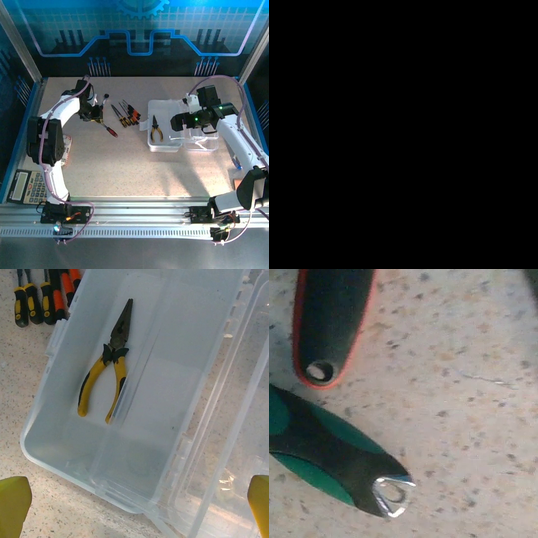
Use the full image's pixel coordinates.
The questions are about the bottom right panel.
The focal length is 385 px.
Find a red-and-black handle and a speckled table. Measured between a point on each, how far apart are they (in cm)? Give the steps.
Red-and-black handle: pixel (335, 288), depth ≈ 11.4 cm
Speckled table: pixel (491, 396), depth ≈ 15.1 cm
Gap across the image ≈ 6.2 cm
Depth gap = 15.1 - 11.4 = 3.7 cm
Total distance = √(gap across the image² + depth gap²) = √(6.2² + 3.7²) = 7.2 cm
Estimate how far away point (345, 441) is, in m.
0.12
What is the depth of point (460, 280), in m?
0.14
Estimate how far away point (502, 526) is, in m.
0.16
